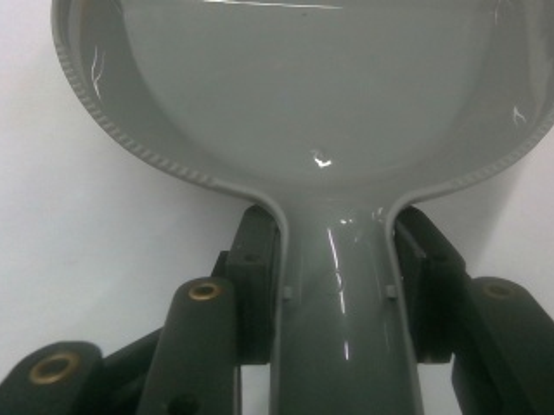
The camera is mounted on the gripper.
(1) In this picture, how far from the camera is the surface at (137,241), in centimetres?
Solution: The depth is 16.2cm.
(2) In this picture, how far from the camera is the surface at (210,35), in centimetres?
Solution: The depth is 18.7cm.
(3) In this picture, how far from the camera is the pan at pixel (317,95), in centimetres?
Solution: The depth is 17.9cm.
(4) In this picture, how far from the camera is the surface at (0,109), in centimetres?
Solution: The depth is 18.3cm.
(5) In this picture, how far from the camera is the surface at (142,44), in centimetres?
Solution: The depth is 17.9cm.
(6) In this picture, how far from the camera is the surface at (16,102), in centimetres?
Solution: The depth is 18.5cm.
